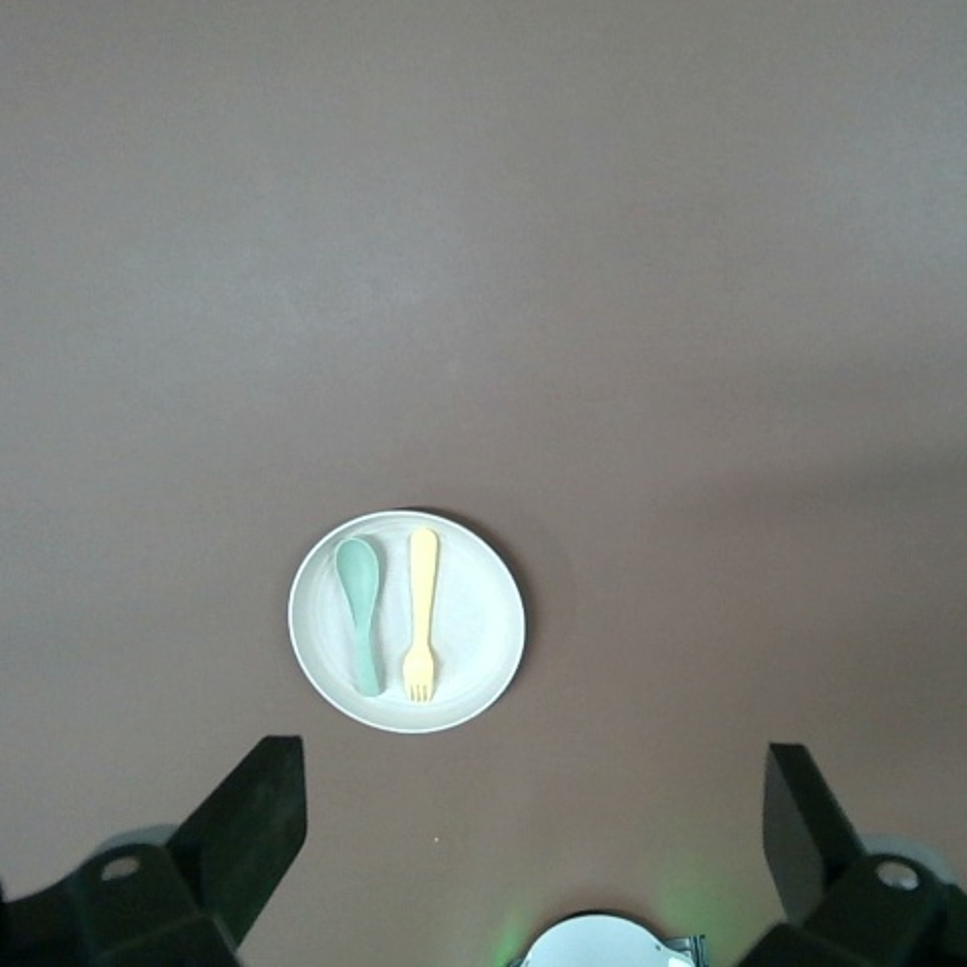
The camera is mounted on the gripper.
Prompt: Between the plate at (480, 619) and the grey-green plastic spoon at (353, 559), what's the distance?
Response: 0.119 m

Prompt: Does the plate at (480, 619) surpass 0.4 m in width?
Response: no

